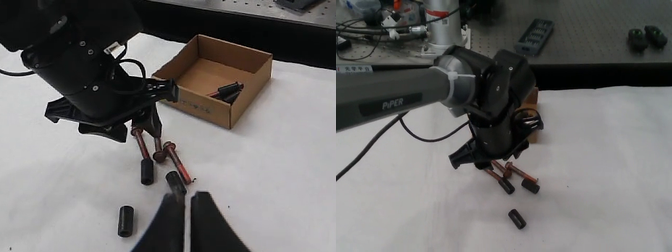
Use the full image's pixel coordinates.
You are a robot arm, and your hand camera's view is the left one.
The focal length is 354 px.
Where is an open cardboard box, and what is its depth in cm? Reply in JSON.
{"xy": [199, 104], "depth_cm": 54.1}
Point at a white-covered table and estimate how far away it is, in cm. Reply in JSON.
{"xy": [326, 154], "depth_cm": 49.5}
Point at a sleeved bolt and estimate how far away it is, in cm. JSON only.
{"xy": [228, 90], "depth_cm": 57.4}
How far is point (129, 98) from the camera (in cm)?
38.1
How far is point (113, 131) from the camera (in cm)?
40.7
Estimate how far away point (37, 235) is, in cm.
44.7
